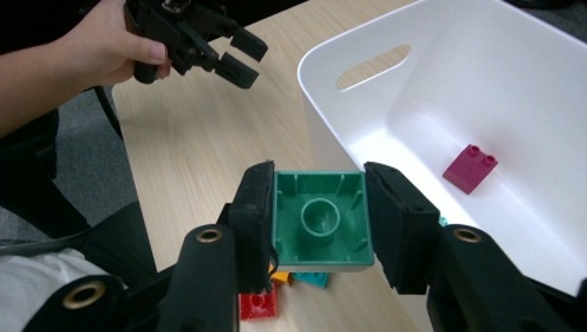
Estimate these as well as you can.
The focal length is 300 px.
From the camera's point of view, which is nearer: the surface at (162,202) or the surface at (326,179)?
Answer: the surface at (326,179)
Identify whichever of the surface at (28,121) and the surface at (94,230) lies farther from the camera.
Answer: the surface at (94,230)
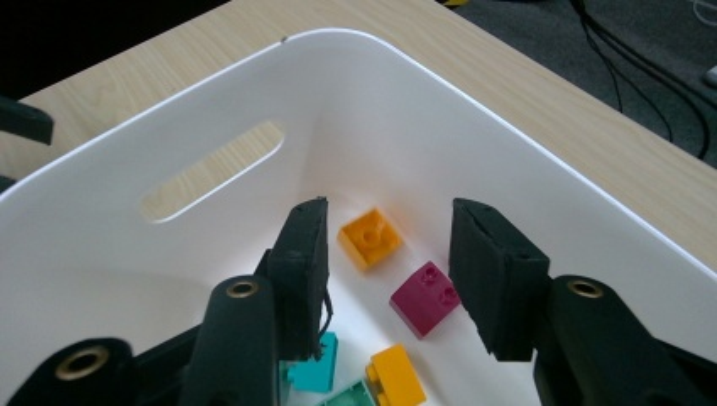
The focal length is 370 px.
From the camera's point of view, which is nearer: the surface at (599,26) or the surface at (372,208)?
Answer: the surface at (372,208)
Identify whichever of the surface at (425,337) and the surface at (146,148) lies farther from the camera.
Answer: the surface at (425,337)
